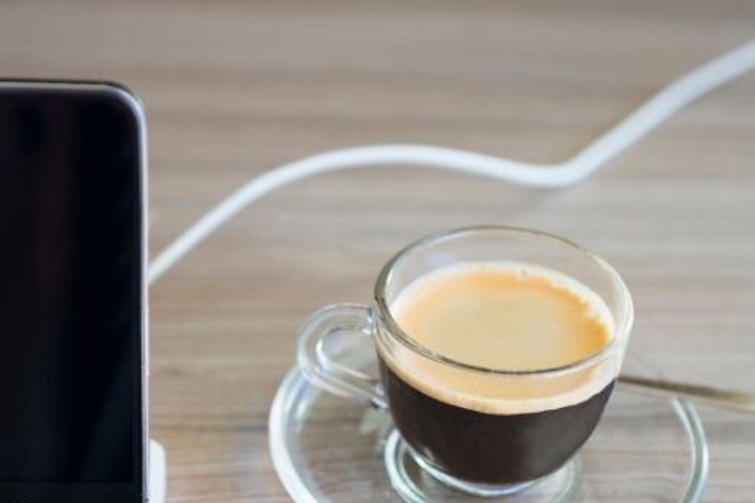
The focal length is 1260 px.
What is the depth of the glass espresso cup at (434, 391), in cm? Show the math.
Edge pixels: (383, 265), (596, 427)
True size ≈ 10.6 cm
Size in pixels = √((596 − 383)² + (427 − 265)²) = 268 px
Distance = focal length × true size / size in pixels = 1260 × 10.6 / 268 = 49.8 cm
